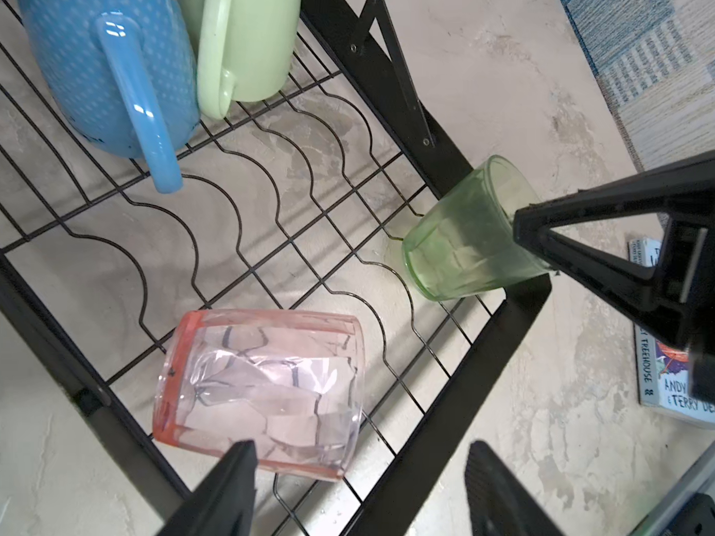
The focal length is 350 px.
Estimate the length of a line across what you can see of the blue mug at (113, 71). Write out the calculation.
Physical span ≈ 7.8 cm
Edges: (51, 90), (191, 48)
Apparent span = √((191 − 51)² + (90 − 48)²) = 146 px
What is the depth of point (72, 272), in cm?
20.6
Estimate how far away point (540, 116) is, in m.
0.46
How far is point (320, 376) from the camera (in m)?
0.17
